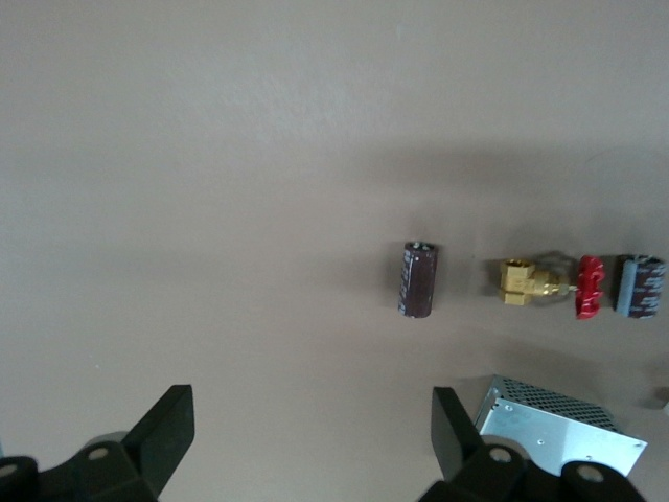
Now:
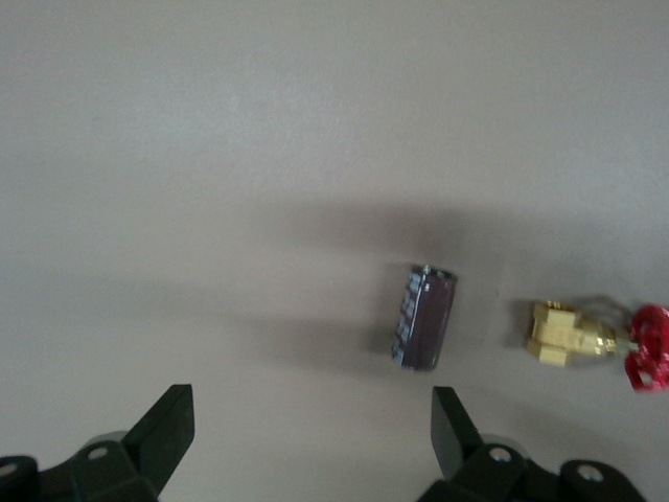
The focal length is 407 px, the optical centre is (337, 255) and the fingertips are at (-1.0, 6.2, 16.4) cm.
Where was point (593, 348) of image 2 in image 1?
[542, 292]
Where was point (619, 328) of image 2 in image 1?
[563, 275]
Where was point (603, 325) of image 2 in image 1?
[551, 274]
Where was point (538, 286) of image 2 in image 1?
[505, 248]
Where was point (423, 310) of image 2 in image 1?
[415, 274]
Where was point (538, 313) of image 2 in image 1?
[503, 269]
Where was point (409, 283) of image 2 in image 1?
[404, 256]
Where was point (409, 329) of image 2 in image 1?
[406, 289]
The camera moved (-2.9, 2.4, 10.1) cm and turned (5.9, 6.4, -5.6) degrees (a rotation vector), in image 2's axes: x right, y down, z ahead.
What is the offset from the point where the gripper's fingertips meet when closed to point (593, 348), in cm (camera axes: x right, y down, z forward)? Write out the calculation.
Same point in image 1: (542, 292)
Lens distortion: small
Without the rotation = (542, 292) rotated by (-5.9, -6.4, 5.6) degrees = (484, 349)
Parallax in x = 484 - 593 = -109 px
Pixels from centre = 484 - 337 = 147 px
Depth = (focal length × move right - pixels from centre × move ahead) / parallax = (407 × (-2.9) - 147 × 10.1) / (-109) = (-1180.3 - 1484.7) / (-109) = -2665 / (-109) = 24.4 cm
Right of the camera ≈ 15.5 cm
Down from the camera ≈ 5.7 cm
Offset = (right, down, depth) - fingertips = (15.5, 5.7, 24.4) - (-1.0, 6.2, 16.4) = (16.5, -0.5, 8.0) cm
Between the fingers? no
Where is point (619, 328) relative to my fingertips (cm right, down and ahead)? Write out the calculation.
Same point in image 1: (563, 275)
Lens distortion: small
Without the rotation = (563, 275) rotated by (-5.9, -6.4, 5.6) degrees = (504, 334)
Parallax in x = 504 - 619 = -115 px
Pixels from centre = 504 - 337 = 167 px
Depth = (focal length × move right - pixels from centre × move ahead) / parallax = (407 × (-2.9) - 167 × 10.1) / (-115) = (-1180.3 - 1686.7) / (-115) = -2867 / (-115) = 24.9 cm
Right of the camera ≈ 17.4 cm
Down from the camera ≈ 4.6 cm
Offset = (right, down, depth) - fingertips = (17.4, 4.6, 24.9) - (-1.0, 6.2, 16.4) = (18.4, -1.6, 8.5) cm
Between the fingers? no
